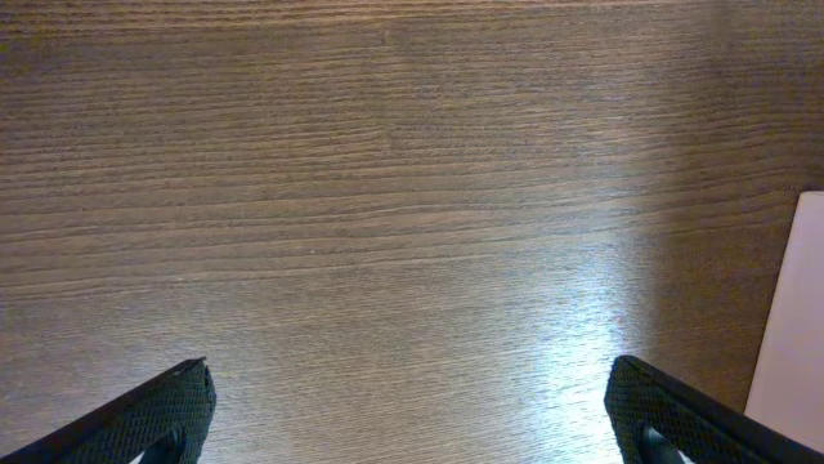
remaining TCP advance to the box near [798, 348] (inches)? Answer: 3
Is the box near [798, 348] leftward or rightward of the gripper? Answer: right
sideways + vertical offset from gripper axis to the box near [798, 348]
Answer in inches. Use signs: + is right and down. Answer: (7, 3)
